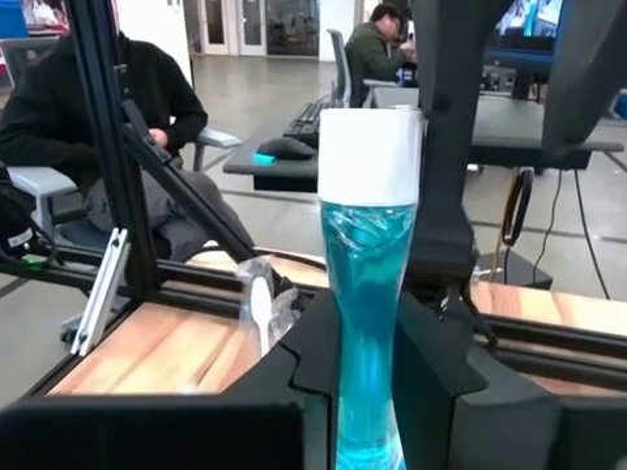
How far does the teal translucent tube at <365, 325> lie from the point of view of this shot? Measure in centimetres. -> It's roughly 9.0 centimetres from the lens.
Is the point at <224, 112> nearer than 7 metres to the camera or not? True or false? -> True.
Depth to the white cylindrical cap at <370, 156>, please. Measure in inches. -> The camera is 3.3 inches from the white cylindrical cap at <370, 156>.
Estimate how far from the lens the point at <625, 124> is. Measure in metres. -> About 5.112 metres.
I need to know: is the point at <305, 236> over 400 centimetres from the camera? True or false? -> False.
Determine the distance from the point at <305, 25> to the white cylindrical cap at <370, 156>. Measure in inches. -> Best guess: 222.2 inches.
